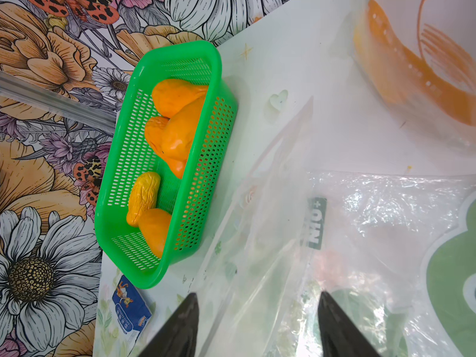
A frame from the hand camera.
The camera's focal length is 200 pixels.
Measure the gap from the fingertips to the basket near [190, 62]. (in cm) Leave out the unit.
37.8
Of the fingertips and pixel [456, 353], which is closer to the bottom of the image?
pixel [456, 353]
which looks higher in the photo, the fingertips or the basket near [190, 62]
the basket near [190, 62]
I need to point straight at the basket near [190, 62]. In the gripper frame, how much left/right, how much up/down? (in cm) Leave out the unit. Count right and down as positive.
(-12.1, -11.3)
